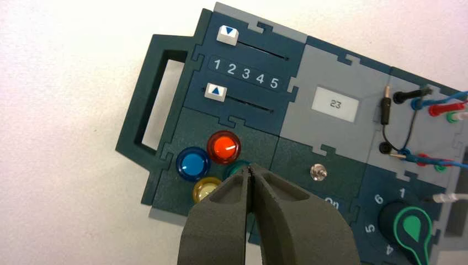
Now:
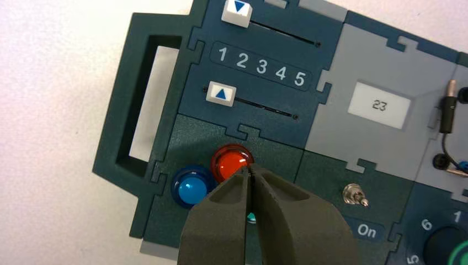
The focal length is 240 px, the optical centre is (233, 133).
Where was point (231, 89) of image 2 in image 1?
[223, 88]
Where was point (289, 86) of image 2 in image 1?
[266, 88]
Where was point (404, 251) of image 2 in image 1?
[362, 221]
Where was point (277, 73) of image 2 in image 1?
[257, 79]
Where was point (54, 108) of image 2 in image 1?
[78, 110]
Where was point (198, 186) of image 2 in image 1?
[197, 161]
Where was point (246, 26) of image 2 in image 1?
[234, 44]
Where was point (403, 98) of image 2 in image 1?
[353, 99]
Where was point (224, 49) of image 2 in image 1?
[218, 61]
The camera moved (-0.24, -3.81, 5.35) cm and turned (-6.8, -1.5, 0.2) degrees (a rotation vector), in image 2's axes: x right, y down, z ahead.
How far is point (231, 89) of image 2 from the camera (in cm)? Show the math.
Match in image 1: (223, 88)
Lens distortion: small
With the camera's turn undone = (223, 88) rotated by (6.8, 1.5, -0.2) degrees = (229, 58)
Parallax in y = 58 - 89 = -31 px
Pixels from centre = 58 - 133 = -75 px
Depth = (focal length * move down - pixels from centre * move ahead) / parallax = (240 * (-3.81) - (-75) * 5.35) / (-31) = (-914.4 - (-401.25)) / (-31) = -513.15 / (-31) = 16.6 cm
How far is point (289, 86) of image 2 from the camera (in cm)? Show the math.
Match in image 1: (266, 88)
Lens distortion: small
With the camera's turn undone = (266, 88) rotated by (6.8, 1.5, -0.2) degrees = (273, 57)
Parallax in y = 57 - 86 = -29 px
Pixels from centre = 57 - 133 = -76 px
Depth = (focal length * move down - pixels from centre * move ahead) / parallax = (240 * (-3.81) - (-76) * 5.35) / (-29) = (-914.4 - (-406.6)) / (-29) = -507.8 / (-29) = 17.5 cm
